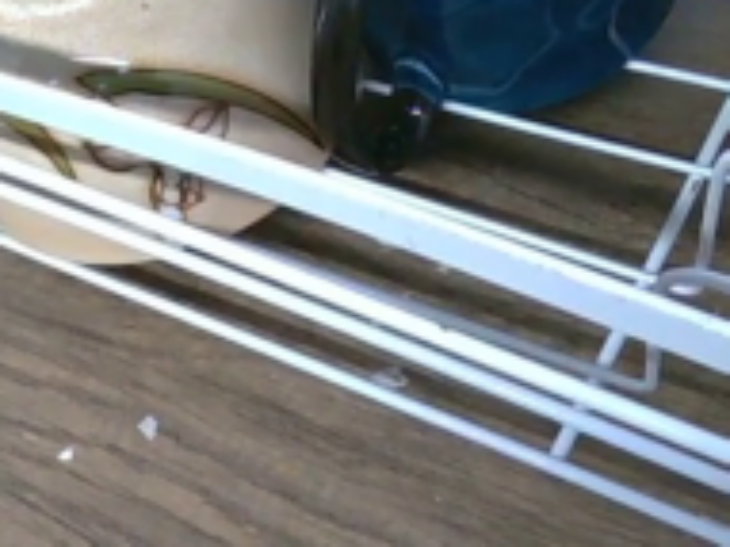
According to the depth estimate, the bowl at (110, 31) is 24.6 centimetres from the camera.
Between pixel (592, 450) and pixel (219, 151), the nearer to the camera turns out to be pixel (219, 151).
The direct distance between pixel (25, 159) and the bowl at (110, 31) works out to 3.8 centimetres.
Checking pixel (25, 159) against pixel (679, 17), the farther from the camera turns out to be pixel (679, 17).
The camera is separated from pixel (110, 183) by 25.8 centimetres.
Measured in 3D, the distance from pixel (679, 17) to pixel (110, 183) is 16.8 centimetres.
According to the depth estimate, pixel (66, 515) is 26.0 centimetres from the camera.
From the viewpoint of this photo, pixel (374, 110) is 27.3 centimetres away.
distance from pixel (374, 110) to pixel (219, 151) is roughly 11.2 centimetres
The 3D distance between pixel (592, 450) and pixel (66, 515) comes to 13.0 centimetres.
